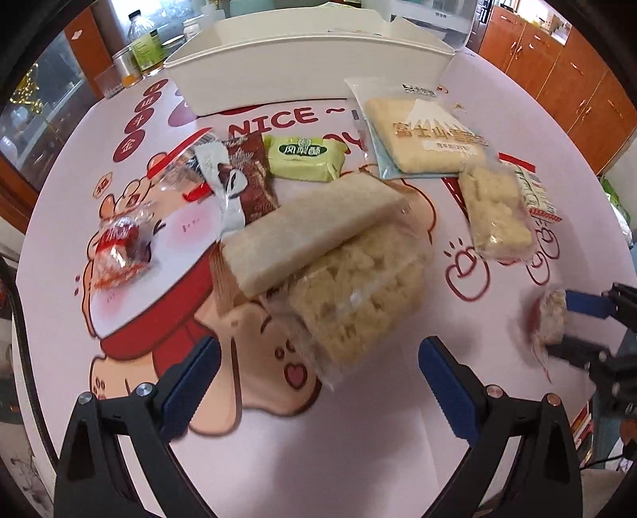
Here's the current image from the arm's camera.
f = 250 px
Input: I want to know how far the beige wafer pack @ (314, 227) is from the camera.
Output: It's 13.2 centimetres away.
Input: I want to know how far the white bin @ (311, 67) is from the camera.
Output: It's 18.3 centimetres away.
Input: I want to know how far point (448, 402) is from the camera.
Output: It's 7.4 centimetres away.
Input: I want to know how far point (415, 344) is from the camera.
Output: It's 14.1 centimetres away.
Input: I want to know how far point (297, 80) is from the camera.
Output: It's 19.8 centimetres away.
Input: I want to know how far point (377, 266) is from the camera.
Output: It's 12.7 centimetres away.
